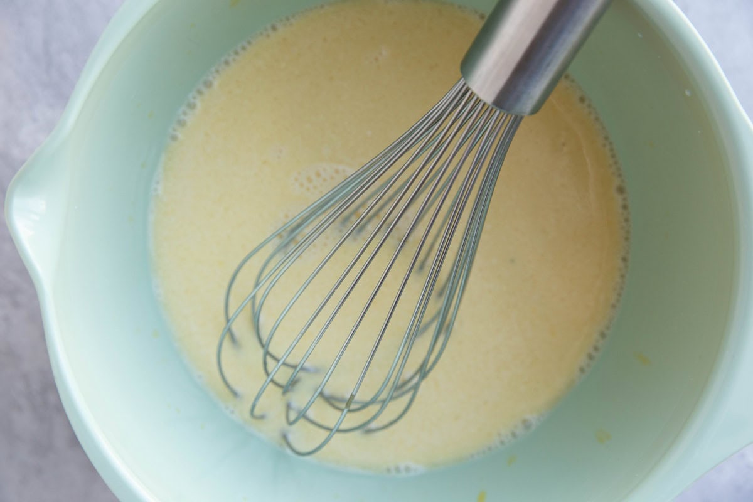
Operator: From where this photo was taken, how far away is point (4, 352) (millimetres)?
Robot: 434 mm
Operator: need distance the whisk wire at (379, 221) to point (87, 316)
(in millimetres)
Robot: 116 mm
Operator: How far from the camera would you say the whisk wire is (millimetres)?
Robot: 444 mm
